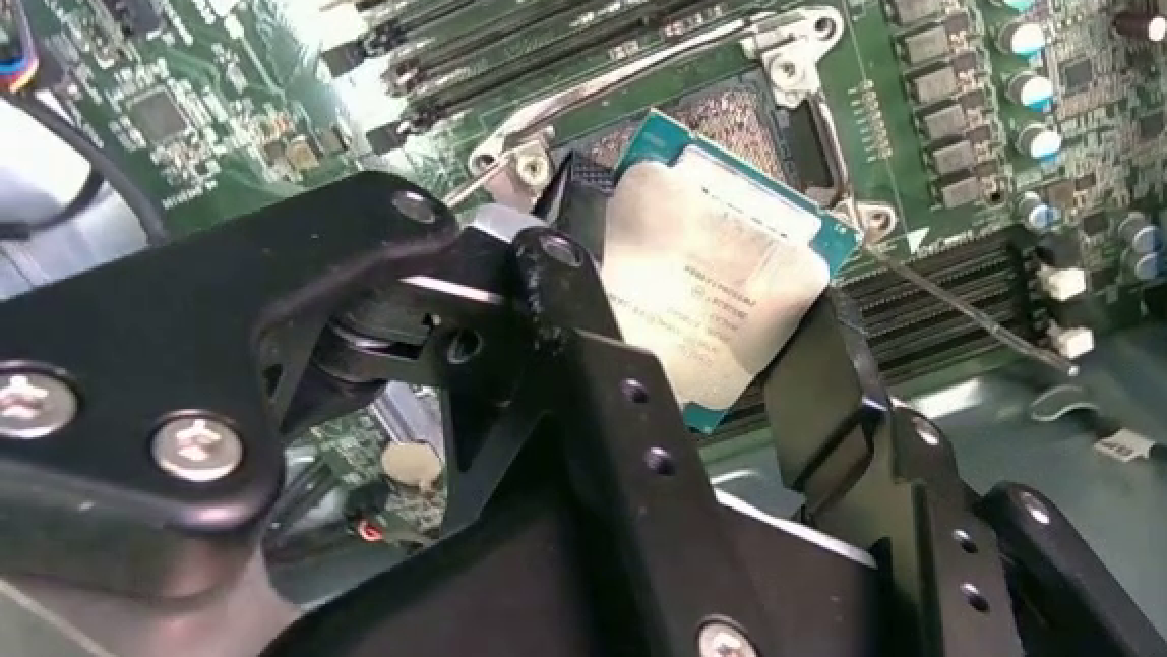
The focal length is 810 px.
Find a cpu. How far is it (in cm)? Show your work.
Location: (718, 281)
Endpoints: (608, 196), (788, 339)
Size in the image = √((788 - 608)² + (339 - 196)²) = 230 px
True size ≈ 4.4 cm
Depth = focal length × true size / size in the image = 810 × 4.4 / 230 = 15.5 cm
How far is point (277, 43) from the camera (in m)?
0.202
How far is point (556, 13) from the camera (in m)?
0.197
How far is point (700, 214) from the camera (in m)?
0.140
